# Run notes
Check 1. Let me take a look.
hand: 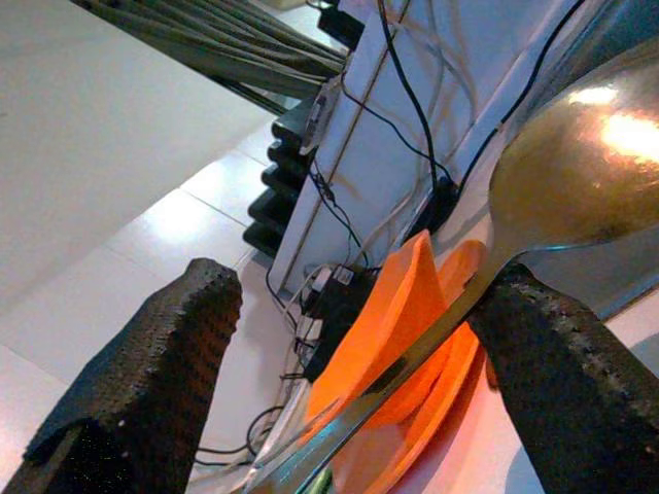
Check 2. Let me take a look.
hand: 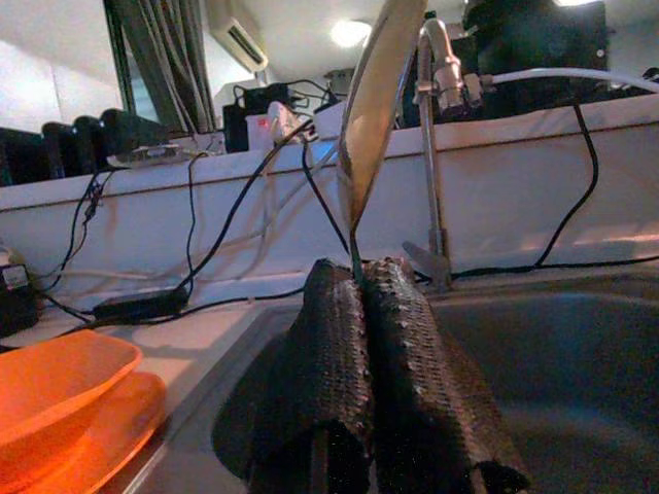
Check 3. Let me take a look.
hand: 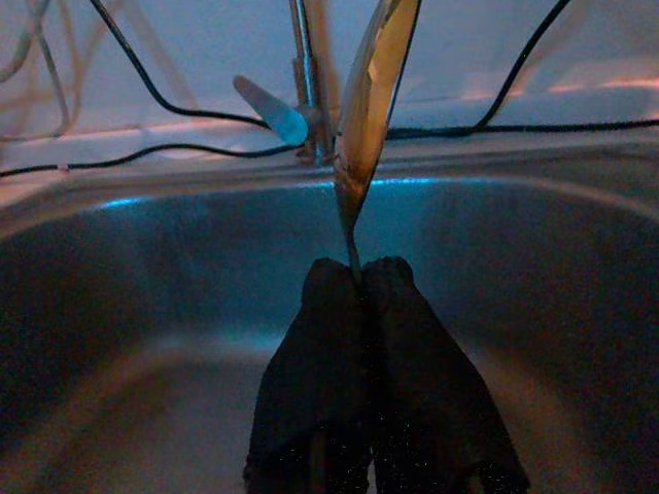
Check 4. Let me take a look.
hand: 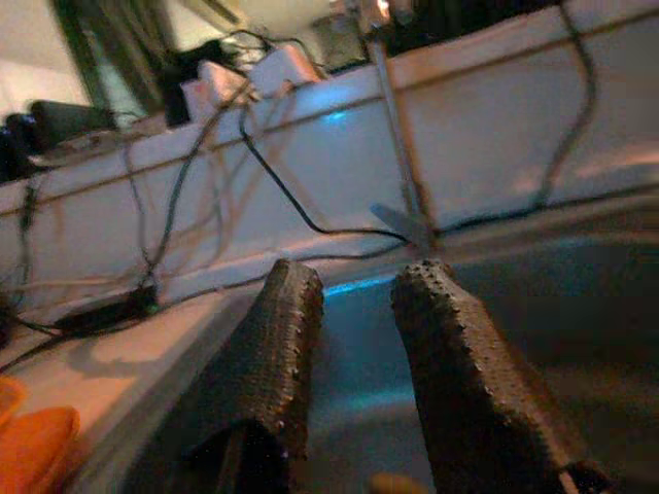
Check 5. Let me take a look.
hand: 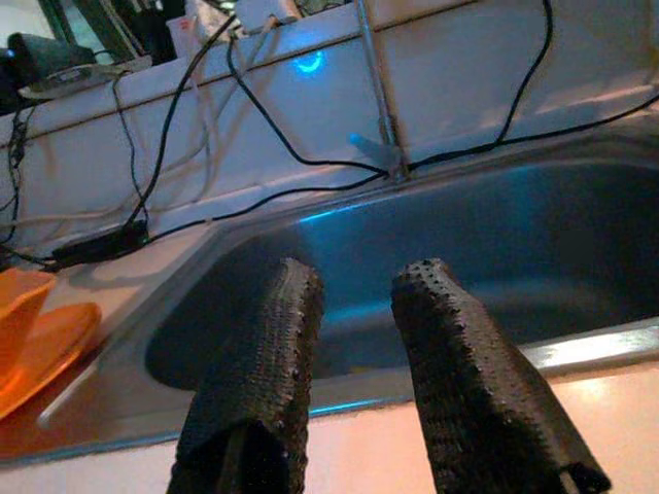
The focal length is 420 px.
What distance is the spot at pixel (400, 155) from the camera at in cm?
The spot at pixel (400, 155) appears at a camera distance of 51.9 centimetres.
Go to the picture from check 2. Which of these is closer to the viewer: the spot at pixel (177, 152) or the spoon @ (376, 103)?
Comparing the spot at pixel (177, 152) with the spoon @ (376, 103), the nearer to the camera is the spoon @ (376, 103).
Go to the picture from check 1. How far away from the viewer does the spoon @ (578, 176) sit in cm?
The spoon @ (578, 176) sits 10.7 centimetres from the camera.
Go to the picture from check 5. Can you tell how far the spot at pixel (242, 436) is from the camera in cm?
Along the camera's viewing axis, the spot at pixel (242, 436) is 5.8 centimetres out.
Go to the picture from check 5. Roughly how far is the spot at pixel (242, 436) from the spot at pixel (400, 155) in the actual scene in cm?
Between the spot at pixel (242, 436) and the spot at pixel (400, 155), the distance is 49.1 centimetres.
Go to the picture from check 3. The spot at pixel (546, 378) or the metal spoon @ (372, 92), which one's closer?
Between the metal spoon @ (372, 92) and the spot at pixel (546, 378), the one closer to the camera is the metal spoon @ (372, 92).
